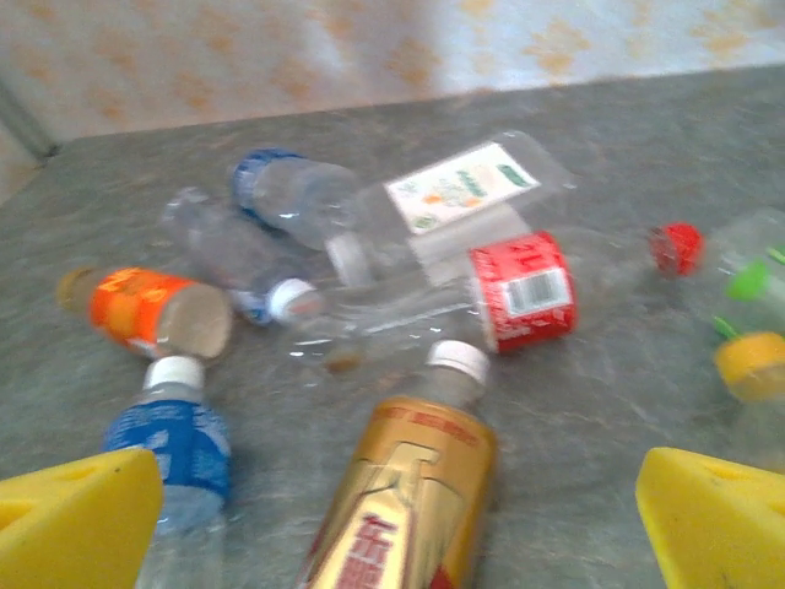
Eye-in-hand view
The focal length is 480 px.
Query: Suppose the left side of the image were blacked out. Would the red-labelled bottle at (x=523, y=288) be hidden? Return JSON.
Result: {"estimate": "no"}
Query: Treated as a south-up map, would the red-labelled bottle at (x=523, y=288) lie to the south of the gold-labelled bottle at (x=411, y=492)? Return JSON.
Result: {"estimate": "yes"}
